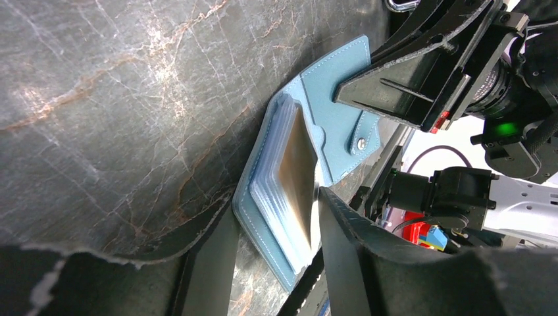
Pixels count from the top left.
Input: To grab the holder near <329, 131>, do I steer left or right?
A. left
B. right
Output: B
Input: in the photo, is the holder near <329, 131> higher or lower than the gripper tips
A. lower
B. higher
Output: B
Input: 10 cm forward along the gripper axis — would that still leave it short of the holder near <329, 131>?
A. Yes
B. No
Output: B
